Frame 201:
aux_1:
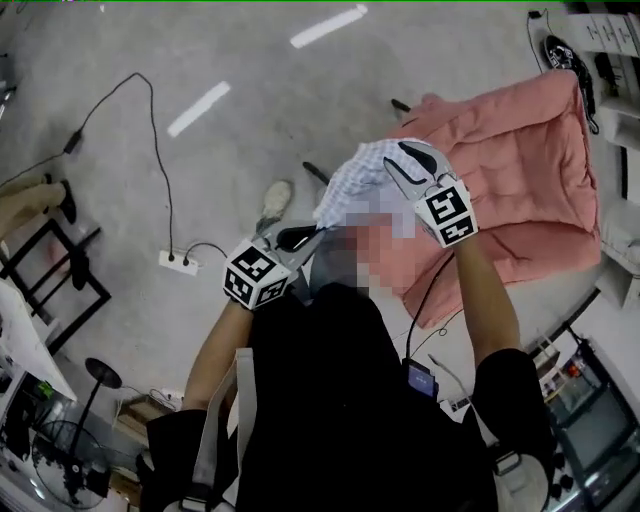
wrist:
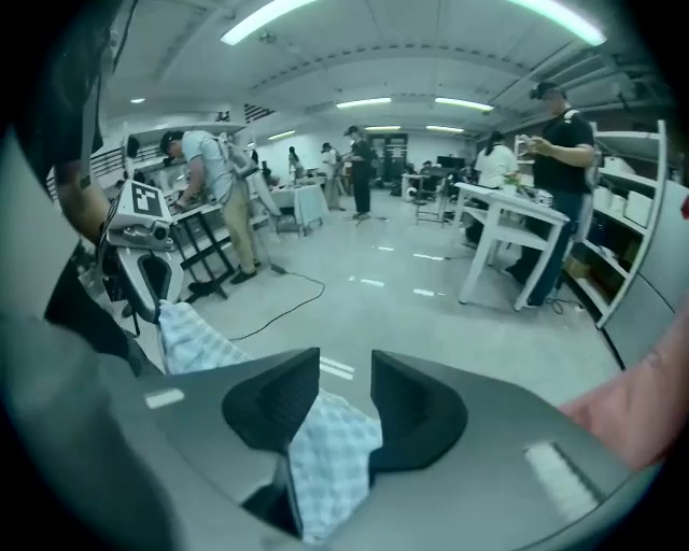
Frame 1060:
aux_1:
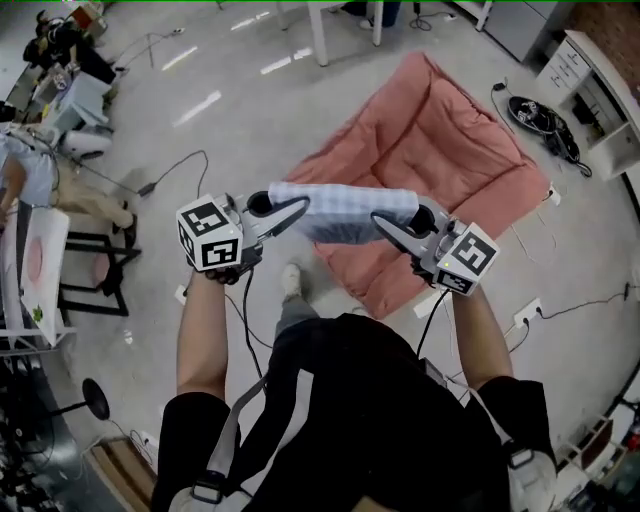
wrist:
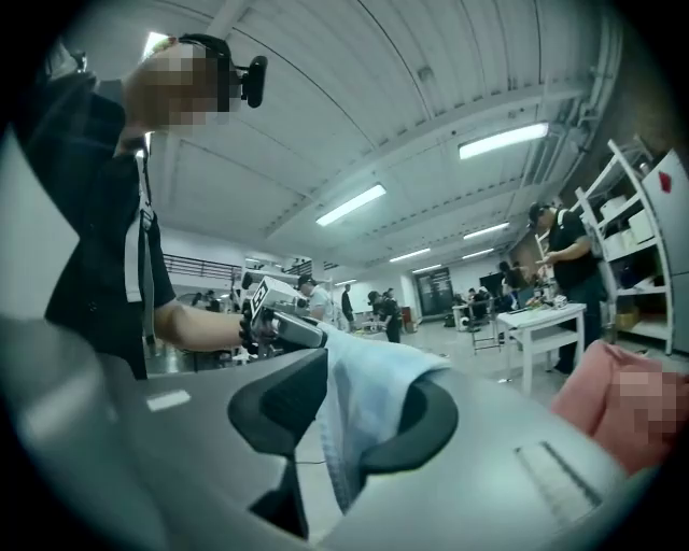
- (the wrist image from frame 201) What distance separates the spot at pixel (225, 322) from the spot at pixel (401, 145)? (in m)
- Around 6.28 metres.
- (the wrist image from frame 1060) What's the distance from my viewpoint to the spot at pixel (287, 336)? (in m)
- The spot at pixel (287, 336) sits about 0.22 metres away.
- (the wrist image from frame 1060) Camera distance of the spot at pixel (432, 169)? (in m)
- Roughly 2.06 metres.
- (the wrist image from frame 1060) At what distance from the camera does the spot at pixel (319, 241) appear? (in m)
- Estimated at 4.12 metres.
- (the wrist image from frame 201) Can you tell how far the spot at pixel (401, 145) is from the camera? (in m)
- About 4.46 metres from the camera.
